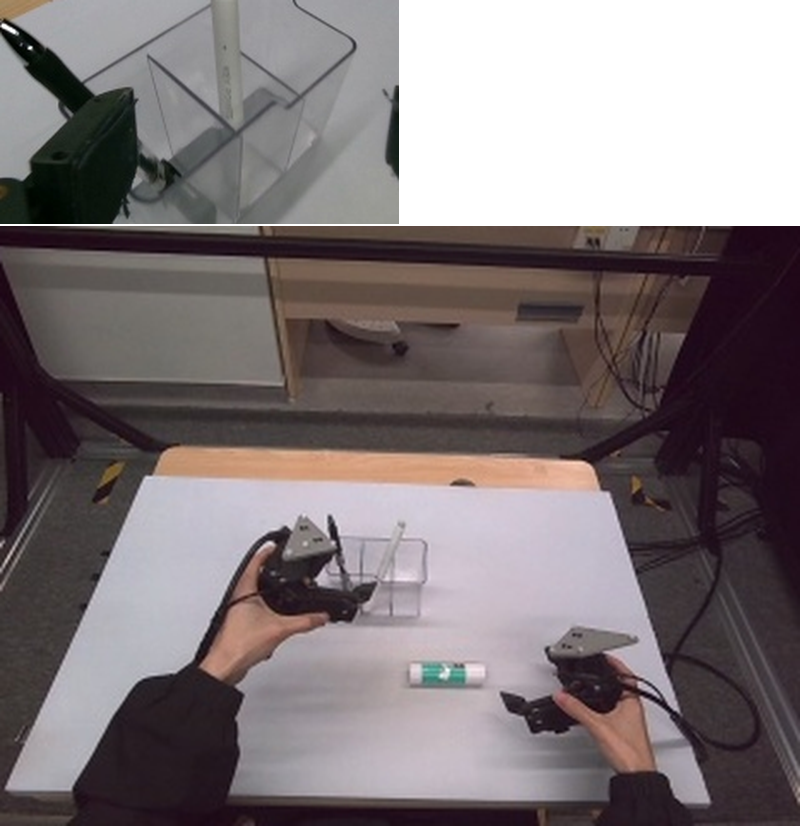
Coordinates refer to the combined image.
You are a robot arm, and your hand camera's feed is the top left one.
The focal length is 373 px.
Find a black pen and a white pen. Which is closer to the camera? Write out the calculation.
Black pen: at (45, 74), depth: about 13.0 cm
White pen: at (226, 38), depth: about 17.6 cm
Depths: 13.0 < 17.6
Closer to the camera: black pen
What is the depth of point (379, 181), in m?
0.229
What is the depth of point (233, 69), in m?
0.182
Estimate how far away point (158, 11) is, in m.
0.333
